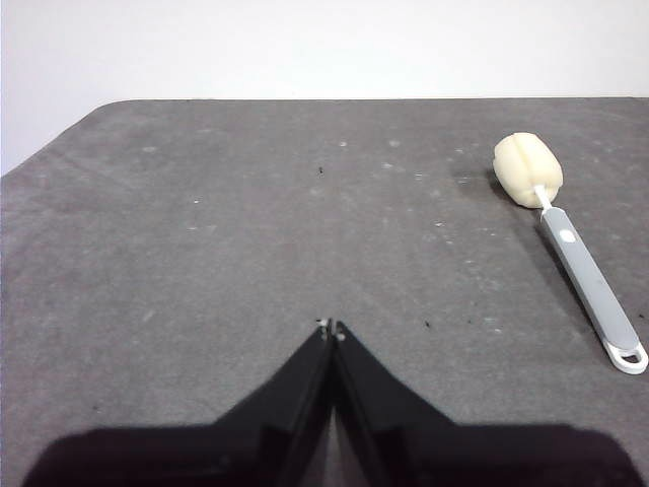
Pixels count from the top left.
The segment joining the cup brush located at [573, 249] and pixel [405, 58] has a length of 452 millimeters.
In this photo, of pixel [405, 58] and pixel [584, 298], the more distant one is pixel [405, 58].
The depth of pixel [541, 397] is 255 millimeters.
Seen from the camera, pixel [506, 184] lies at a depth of 438 millimeters.
